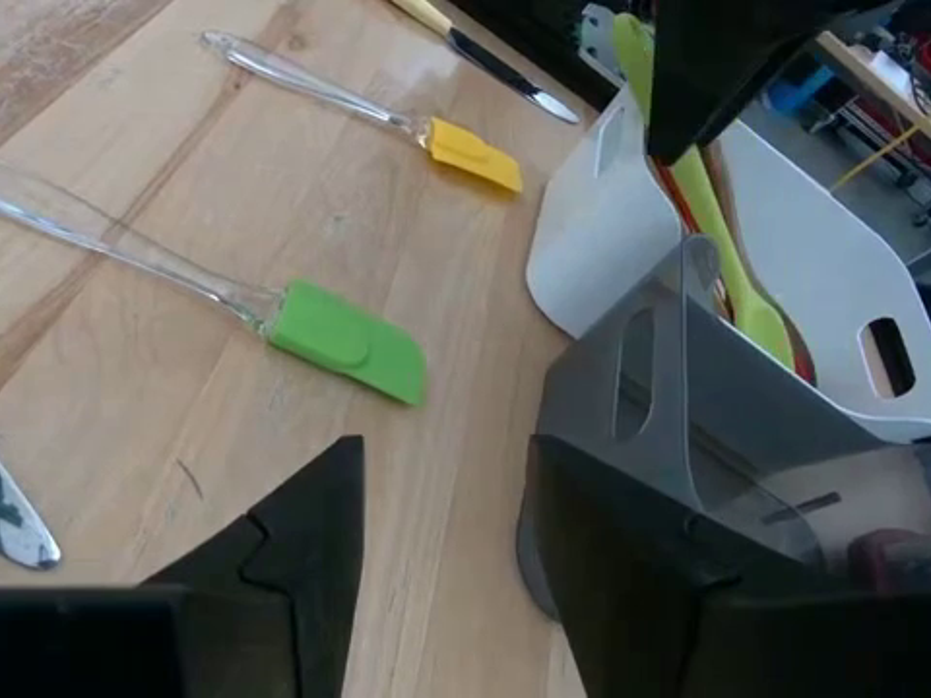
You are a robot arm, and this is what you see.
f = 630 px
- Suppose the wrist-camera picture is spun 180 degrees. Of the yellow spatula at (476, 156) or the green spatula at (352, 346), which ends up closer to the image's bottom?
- The yellow spatula
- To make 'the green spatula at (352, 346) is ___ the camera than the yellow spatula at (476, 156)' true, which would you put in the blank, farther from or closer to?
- Closer to
